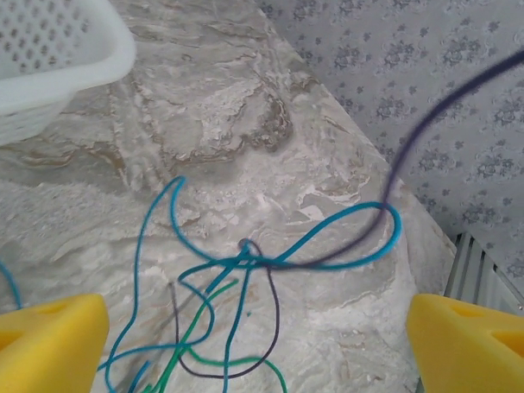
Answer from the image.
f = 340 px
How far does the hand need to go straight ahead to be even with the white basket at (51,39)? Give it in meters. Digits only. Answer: 0.182
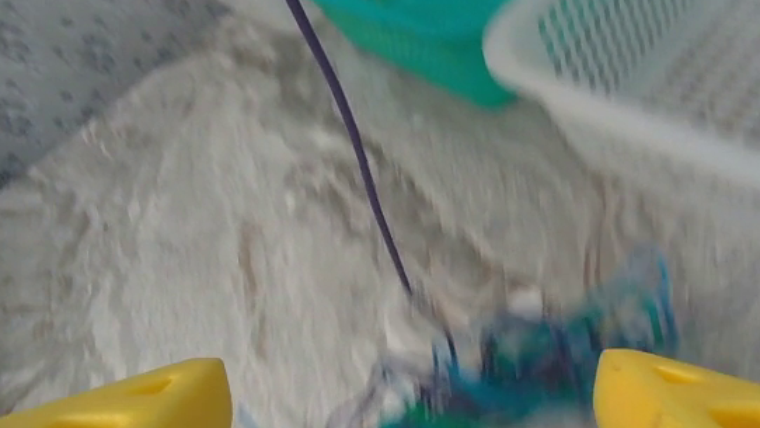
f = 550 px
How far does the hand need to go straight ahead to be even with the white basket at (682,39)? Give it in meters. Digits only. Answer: 0.308
